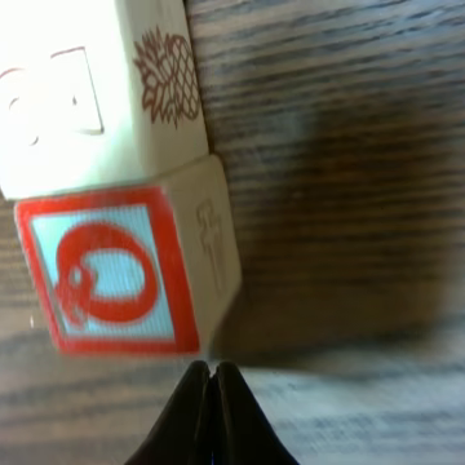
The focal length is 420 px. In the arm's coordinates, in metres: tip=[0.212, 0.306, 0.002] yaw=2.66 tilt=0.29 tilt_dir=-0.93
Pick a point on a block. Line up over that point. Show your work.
Block: pixel (80, 75)
Where the gripper would land: (220, 360)
Gap right in the image ≈ -0.015 m
Gap up in the image ≈ 0.065 m
Image right, in the arm's axes = (cos(yaw), sin(yaw)) = (cos(2.66), sin(2.66)) = (-0.886, 0.463)
Image up, in the arm's axes = (-sin(yaw), cos(yaw)) = (-0.463, -0.886)
Move = gap right × image right + gap up × image up = -0.015 × (-0.886, 0.463) + 0.065 × (-0.463, -0.886) = (-0.017, -0.065) m
Target = tip + move = (0.212, 0.306) + (-0.017, -0.065) = (0.195, 0.241) m
Length of the move = √((-0.017)² + (-0.065)²) = 0.067 m
Already lined up (within 0.02 m)? 0.067 ≥ 0.02, so no
